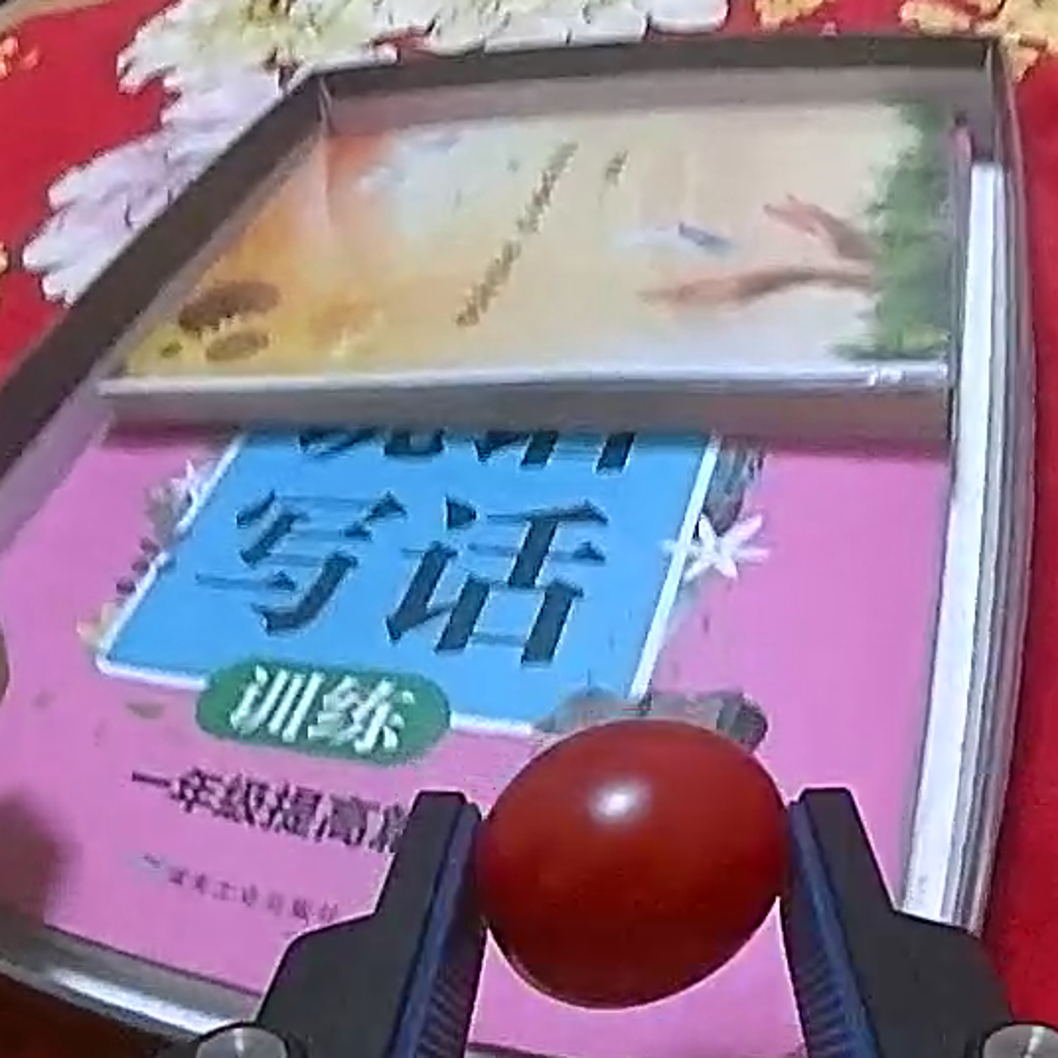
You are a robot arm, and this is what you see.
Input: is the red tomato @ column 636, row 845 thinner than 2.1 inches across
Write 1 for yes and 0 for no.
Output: 1
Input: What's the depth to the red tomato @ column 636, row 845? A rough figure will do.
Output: 11 centimetres, roughly.
